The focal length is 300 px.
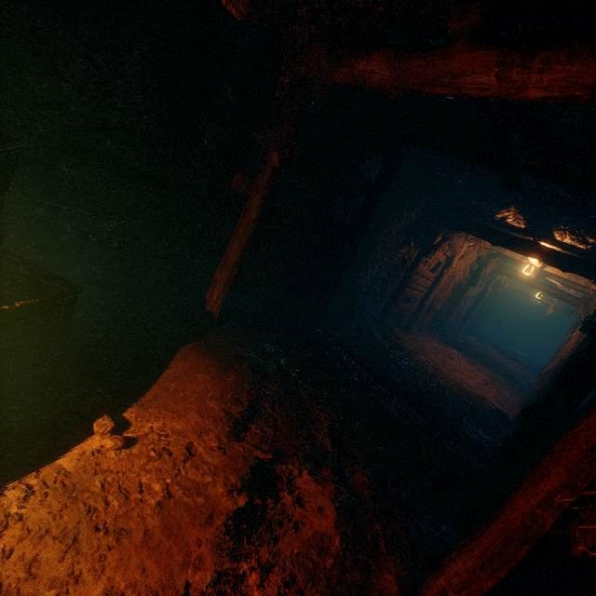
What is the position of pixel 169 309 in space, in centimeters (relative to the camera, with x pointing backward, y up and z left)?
(-480, -19, 208)

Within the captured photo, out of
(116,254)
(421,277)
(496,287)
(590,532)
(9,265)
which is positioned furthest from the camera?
(496,287)

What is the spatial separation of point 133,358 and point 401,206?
22.1ft

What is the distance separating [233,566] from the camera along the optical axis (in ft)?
6.90

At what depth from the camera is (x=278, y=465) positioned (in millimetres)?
2939

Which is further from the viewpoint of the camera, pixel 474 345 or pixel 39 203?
pixel 474 345

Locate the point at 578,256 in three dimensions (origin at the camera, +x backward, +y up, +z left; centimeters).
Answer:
(-689, 96, -649)

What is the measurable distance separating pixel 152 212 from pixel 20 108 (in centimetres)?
157

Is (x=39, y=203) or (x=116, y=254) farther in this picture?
(x=116, y=254)

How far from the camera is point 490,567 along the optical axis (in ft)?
6.66

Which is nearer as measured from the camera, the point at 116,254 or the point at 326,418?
the point at 326,418

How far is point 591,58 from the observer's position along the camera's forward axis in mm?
1745

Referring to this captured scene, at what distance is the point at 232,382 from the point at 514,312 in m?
31.3

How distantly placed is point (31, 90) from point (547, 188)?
7325mm

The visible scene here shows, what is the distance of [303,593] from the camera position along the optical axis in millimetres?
2090

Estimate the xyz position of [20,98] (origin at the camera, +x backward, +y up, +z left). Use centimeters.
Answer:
(-273, 183, 254)

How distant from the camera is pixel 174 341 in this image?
4039 mm

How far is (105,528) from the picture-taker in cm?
197

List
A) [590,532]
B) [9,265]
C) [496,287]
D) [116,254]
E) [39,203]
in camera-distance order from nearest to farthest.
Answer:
[590,532], [9,265], [39,203], [116,254], [496,287]

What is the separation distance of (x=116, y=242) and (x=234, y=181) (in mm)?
1882

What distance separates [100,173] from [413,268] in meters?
7.94

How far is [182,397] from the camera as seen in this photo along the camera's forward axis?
3291 mm

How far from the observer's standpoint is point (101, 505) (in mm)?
2074
